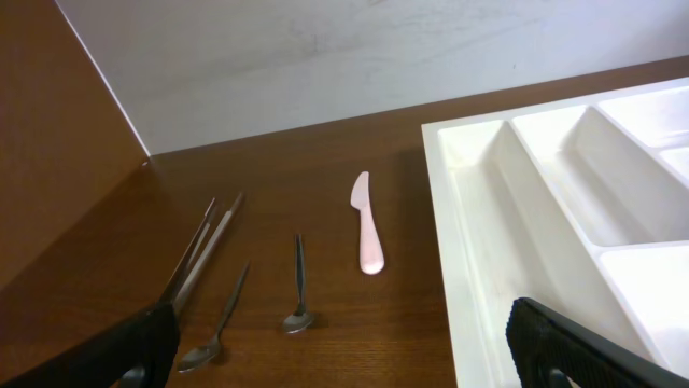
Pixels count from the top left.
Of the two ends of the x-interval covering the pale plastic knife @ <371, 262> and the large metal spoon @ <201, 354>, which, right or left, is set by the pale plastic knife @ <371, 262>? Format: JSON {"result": "right"}
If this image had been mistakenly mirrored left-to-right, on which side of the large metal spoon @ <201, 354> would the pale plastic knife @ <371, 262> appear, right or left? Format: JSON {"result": "left"}
